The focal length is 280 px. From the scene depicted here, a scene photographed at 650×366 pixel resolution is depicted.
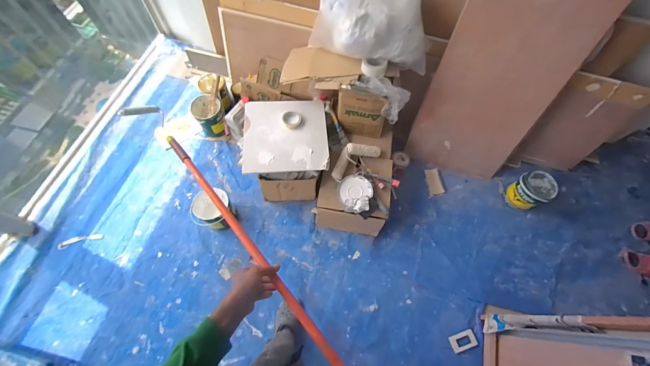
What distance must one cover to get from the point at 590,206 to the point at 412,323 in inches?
51.26

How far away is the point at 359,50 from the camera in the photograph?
1.236m

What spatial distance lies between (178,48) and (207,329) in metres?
2.226

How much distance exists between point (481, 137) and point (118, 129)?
2.134 meters

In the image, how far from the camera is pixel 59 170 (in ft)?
4.921

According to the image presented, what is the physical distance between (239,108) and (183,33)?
1.143m

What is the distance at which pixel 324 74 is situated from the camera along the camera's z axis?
4.480ft

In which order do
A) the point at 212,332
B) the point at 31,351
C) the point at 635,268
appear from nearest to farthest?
the point at 212,332 → the point at 31,351 → the point at 635,268

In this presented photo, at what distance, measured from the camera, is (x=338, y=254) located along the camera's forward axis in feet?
4.975

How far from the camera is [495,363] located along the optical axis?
125.4 cm

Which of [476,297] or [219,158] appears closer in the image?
[476,297]

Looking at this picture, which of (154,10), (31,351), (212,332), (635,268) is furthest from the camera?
(154,10)

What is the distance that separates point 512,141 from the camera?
1545mm

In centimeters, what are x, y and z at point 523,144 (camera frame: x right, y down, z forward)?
(119.9, -23.4, 171.7)

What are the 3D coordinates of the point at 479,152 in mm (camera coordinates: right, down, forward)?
(878, -172, 1618)

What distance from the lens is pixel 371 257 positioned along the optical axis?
59.63 inches

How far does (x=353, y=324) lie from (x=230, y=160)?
112.9 centimetres

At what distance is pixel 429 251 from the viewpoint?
1547mm

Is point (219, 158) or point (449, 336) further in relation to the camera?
point (219, 158)

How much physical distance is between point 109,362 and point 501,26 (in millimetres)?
2273

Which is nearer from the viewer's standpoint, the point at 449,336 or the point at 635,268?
the point at 449,336

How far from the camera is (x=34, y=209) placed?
1.480 m

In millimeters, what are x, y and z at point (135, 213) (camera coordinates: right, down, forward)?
(-1054, 168, 1579)
